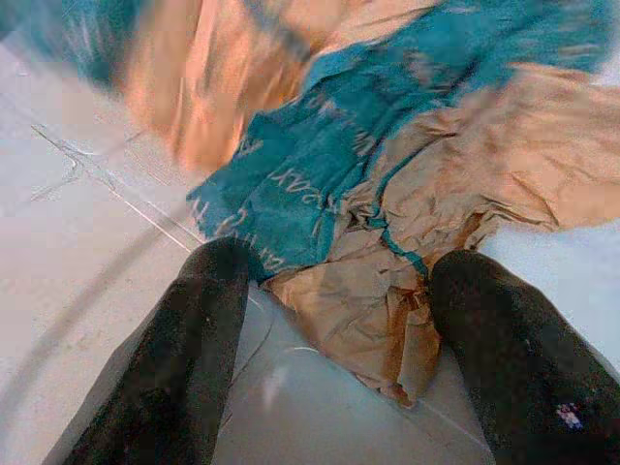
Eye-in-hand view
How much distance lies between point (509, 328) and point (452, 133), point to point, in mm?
Approximately 60 millimetres

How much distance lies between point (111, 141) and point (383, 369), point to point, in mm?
Approximately 132 millimetres

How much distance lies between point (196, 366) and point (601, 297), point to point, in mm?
Approximately 112 millimetres

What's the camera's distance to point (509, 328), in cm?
Approximately 7.1 centimetres

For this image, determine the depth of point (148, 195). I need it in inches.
Approximately 5.4 inches

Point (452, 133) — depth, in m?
Approximately 0.110 metres

